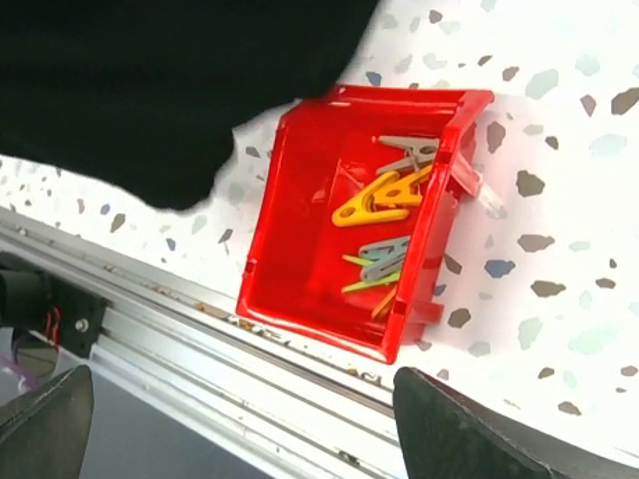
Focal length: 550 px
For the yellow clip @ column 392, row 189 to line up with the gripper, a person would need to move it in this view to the left.
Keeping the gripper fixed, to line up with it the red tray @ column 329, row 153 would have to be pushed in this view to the left.
